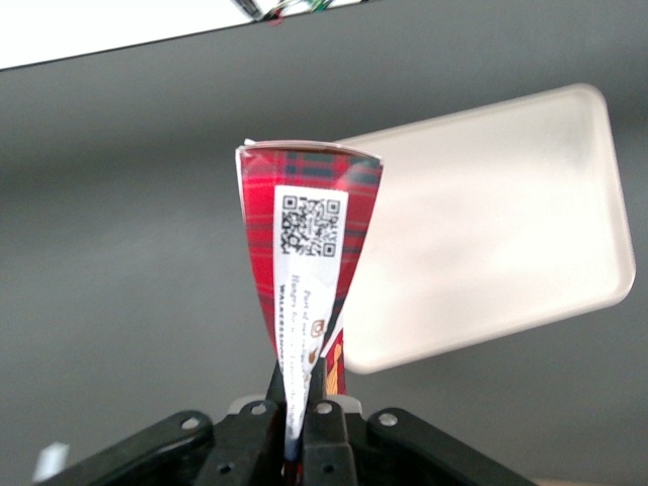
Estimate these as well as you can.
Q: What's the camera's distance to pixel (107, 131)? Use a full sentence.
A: The camera sees pixel (107, 131) at a depth of 42.8 centimeters.
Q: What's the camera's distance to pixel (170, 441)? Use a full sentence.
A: The camera sees pixel (170, 441) at a depth of 10.0 centimeters.
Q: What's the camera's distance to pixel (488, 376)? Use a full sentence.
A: The camera sees pixel (488, 376) at a depth of 48.5 centimeters.
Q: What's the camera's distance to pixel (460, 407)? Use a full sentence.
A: The camera sees pixel (460, 407) at a depth of 48.5 centimeters.
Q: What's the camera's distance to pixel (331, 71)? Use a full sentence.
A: The camera sees pixel (331, 71) at a depth of 44.3 centimeters.
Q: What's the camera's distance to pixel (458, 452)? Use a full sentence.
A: The camera sees pixel (458, 452) at a depth of 9.4 centimeters.
